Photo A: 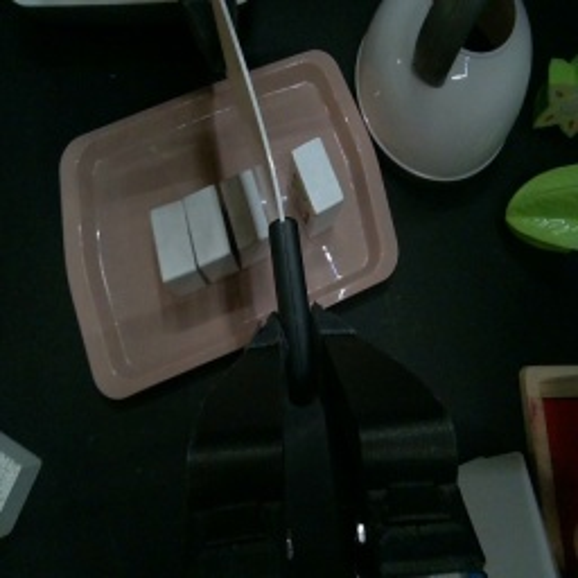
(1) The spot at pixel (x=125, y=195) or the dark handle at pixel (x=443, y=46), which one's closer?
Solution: The dark handle at pixel (x=443, y=46) is the nearer one.
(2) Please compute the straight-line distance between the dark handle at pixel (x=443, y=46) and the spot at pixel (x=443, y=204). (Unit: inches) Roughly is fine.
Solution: They're about 4 in apart.
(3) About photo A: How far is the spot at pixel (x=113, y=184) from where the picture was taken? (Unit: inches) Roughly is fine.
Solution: Close to 11 in.
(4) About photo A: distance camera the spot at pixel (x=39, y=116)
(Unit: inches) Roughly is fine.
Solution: Approximately 11 in.
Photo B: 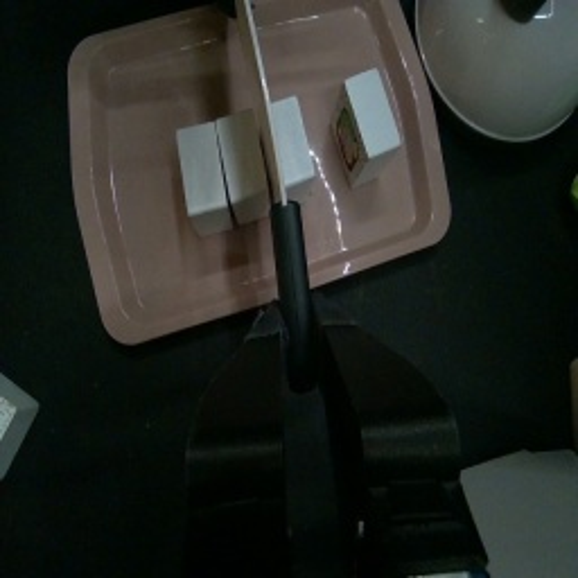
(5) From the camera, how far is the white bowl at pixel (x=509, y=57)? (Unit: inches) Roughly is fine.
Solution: 8 in, roughly.
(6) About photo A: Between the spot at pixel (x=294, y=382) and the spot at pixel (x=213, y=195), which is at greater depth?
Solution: Farther: the spot at pixel (x=213, y=195)
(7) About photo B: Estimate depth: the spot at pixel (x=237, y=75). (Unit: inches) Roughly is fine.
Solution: Close to 10 in.
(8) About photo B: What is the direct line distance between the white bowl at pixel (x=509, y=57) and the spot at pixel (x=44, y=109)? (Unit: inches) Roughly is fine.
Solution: ~12 in
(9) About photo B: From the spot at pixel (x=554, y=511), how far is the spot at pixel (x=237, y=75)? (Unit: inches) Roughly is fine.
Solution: Approximately 10 in.
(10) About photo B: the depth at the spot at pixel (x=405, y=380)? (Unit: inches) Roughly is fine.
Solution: Around 3 in.
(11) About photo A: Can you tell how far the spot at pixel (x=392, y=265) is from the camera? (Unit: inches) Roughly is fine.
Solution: Around 10 in.
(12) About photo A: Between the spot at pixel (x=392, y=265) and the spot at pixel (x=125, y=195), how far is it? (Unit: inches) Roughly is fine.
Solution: approx 8 in
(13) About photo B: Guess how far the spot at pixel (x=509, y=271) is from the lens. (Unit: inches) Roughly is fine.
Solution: Estimated at 9 in.
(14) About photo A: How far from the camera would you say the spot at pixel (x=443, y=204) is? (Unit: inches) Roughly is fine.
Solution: That's 11 in.
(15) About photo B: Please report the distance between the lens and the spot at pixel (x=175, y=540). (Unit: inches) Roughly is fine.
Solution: Estimated at 8 in.
